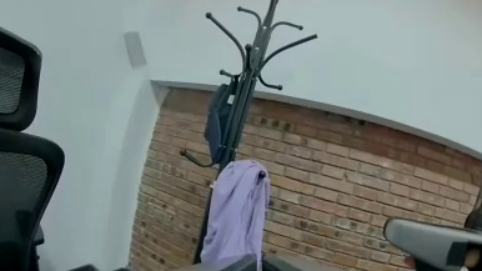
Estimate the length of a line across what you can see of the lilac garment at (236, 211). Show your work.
Physical size ≈ 15.1 cm
Endpoints: (210, 208), (264, 216)
Size in the image = √((264 − 210)² + (216 − 208)²) = 55 px
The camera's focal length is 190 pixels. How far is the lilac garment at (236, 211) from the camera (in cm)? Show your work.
Distance from the camera = focal length × physical size / size in the image = 190 × 15.1 / 55 = 52.2 cm
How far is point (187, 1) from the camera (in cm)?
103.2
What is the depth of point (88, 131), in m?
0.85
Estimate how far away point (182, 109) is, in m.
1.12
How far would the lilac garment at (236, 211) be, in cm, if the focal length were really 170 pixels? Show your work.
Distance from the camera = focal length × physical size / size in the image = 170 × 15.1 / 55 = 46.7 cm
